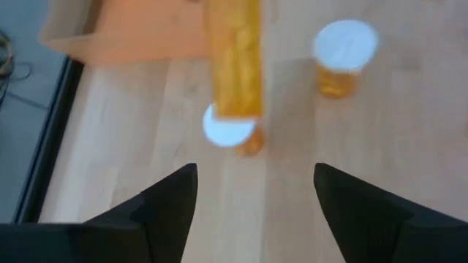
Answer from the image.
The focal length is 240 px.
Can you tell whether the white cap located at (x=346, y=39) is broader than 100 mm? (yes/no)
No.
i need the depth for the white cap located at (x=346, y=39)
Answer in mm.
184
